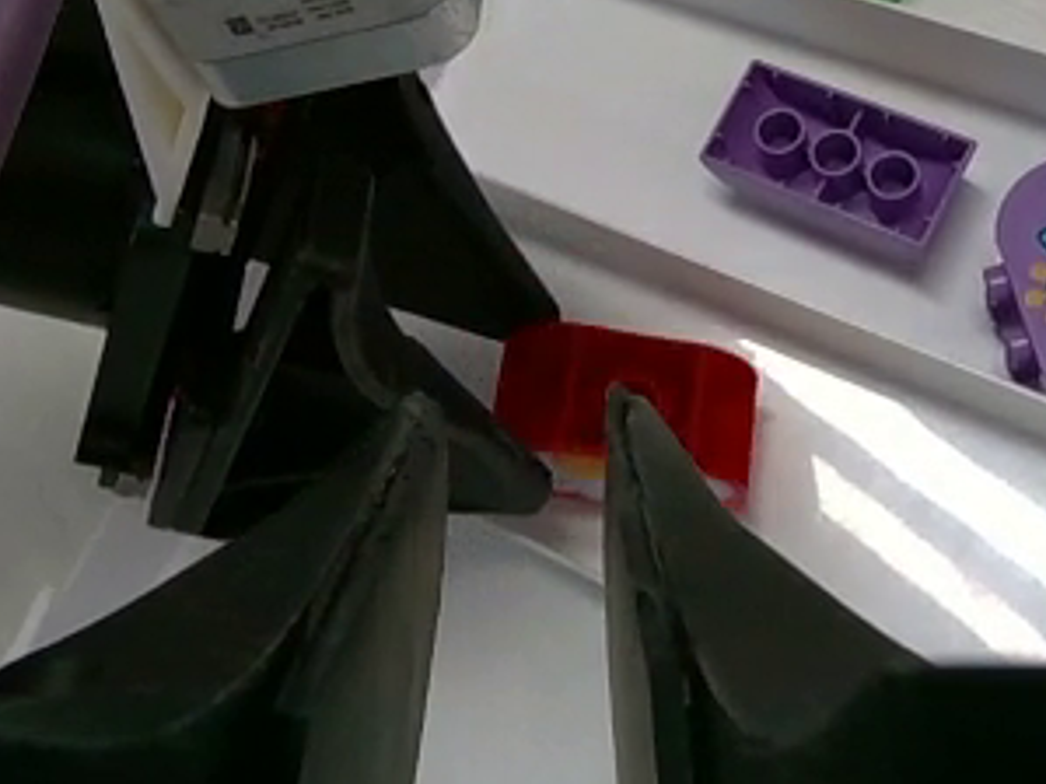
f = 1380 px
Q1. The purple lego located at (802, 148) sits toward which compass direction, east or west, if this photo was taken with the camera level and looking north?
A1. east

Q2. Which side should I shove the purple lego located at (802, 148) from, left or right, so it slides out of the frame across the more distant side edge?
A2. right

